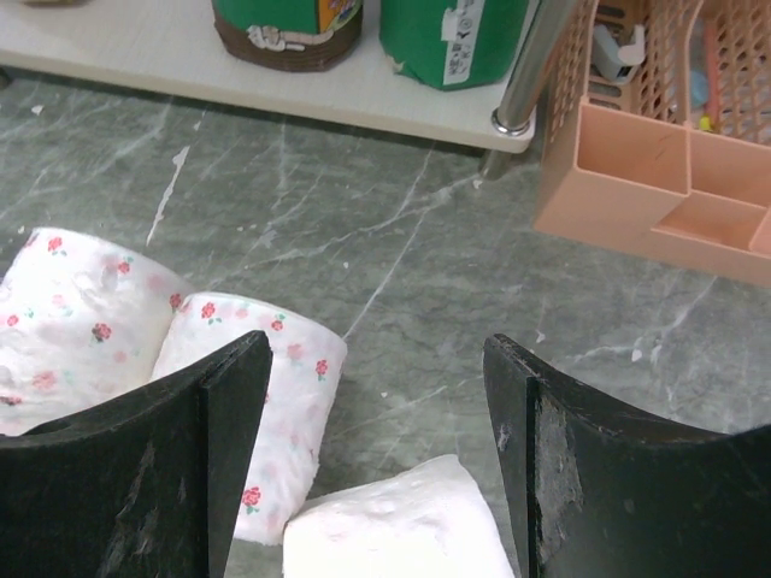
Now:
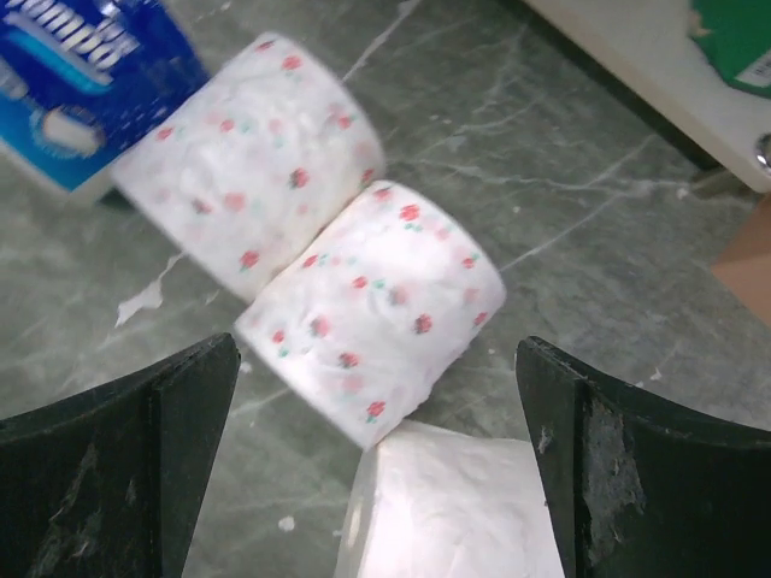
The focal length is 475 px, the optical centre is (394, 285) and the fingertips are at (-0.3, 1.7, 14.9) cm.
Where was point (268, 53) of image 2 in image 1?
[35, 245]
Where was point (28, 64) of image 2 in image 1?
out of view
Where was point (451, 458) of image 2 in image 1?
[357, 507]
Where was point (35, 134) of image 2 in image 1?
out of view
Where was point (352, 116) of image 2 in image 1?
[128, 258]
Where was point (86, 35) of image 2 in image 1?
out of view
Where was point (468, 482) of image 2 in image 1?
[375, 519]
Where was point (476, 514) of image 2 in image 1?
[388, 543]
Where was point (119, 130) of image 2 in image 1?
out of view
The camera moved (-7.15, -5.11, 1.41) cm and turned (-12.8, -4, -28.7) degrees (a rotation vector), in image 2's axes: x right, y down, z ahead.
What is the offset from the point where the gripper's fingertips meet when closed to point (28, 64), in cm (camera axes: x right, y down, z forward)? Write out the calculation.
Same point in image 1: out of view, so can't triangulate
Depth by eye ≈ 22.5 cm
Right of the camera ≈ -17.6 cm
Down from the camera ≈ -10.6 cm
From the fingertips = (right, down, depth) - fingertips = (-17.6, -10.6, 22.5) - (-0.3, 1.7, 14.9) = (-17.3, -12.3, 7.6) cm
Between the fingers? no
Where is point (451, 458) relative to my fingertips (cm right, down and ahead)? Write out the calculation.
Same point in image 1: (357, 507)
Lens distortion: small
Without the rotation = (357, 507) rotated by (12.8, 4, 28.7) degrees = (321, 358)
Parallax in x = 321 - 451 = -130 px
Pixels from centre = 321 - 394 = -73 px
Depth = (focal length * move right - pixels from centre * move ahead) / parallax = (475 * (-7.15) - (-73) * 1.41) / (-130) = (-3396.25 - (-102.93)) / (-130) = -3293.32 / (-130) = 25.3 cm
Right of the camera = (x - centre x) * depth / focal length = (451 - 394) * 25.3 / 475 = 3.0 cm
Down from the camera = (y - centre y) * depth / focal length = (458 - 285) * 25.3 / 475 = 9.2 cm
From the fingertips = (right, down, depth) - fingertips = (3.0, 9.2, 25.3) - (-0.3, 1.7, 14.9) = (3.3, 7.5, 10.4) cm
Between the fingers? no
